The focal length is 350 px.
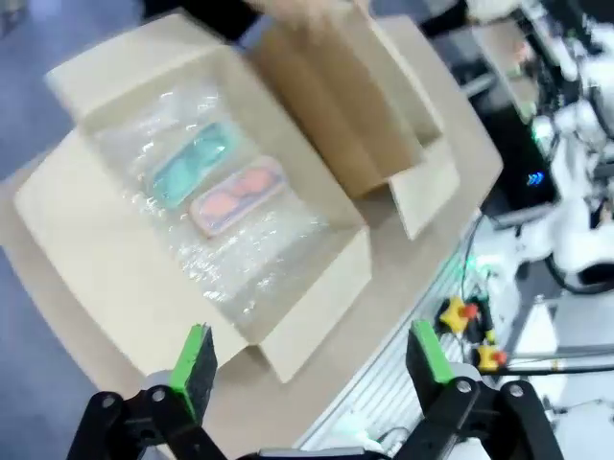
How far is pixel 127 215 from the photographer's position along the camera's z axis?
14.56 inches

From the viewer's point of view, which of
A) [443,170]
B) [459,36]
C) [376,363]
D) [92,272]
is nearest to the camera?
[92,272]

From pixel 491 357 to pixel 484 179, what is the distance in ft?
1.792

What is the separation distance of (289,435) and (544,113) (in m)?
2.359

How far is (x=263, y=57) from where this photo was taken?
537mm

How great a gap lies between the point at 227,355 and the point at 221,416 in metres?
0.142

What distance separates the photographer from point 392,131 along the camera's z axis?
0.502 metres

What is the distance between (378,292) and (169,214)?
1.310ft

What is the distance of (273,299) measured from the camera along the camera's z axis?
50.8 cm

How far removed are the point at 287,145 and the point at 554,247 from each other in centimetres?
82.2

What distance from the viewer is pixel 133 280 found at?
373 mm

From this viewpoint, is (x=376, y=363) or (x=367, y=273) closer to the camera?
(x=367, y=273)

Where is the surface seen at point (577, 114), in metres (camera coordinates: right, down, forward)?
(1.567, -0.701, 1.493)

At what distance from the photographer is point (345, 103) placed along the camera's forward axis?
1.678 feet

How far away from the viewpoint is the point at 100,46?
392 mm

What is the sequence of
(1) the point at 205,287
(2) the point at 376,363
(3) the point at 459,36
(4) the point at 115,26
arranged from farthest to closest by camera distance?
1. (3) the point at 459,36
2. (4) the point at 115,26
3. (2) the point at 376,363
4. (1) the point at 205,287

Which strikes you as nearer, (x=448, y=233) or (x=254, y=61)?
(x=254, y=61)

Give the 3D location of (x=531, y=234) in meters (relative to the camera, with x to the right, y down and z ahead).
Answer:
(0.673, -0.003, 0.891)

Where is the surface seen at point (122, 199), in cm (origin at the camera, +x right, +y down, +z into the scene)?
(-21.6, -4.2, 36.8)

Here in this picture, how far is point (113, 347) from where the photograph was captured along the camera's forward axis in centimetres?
40.6

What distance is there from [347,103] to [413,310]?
0.595 meters

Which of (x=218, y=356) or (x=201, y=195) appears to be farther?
(x=201, y=195)

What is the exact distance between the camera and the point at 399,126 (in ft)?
1.618
